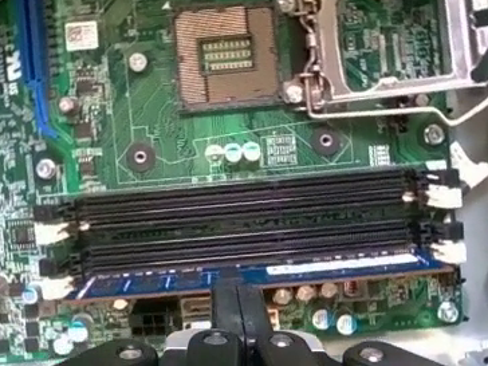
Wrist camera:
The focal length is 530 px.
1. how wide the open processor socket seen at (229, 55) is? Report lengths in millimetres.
The open processor socket seen at (229, 55): about 38 millimetres.
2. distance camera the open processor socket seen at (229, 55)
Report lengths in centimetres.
Estimated at 21 centimetres.
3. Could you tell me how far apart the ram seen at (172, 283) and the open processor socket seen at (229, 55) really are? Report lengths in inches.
Roughly 4 inches in a straight line.
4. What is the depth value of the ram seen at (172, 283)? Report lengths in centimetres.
The camera is 20 centimetres from the ram seen at (172, 283).
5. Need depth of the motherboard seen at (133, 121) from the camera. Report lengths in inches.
About 8 inches from the camera.
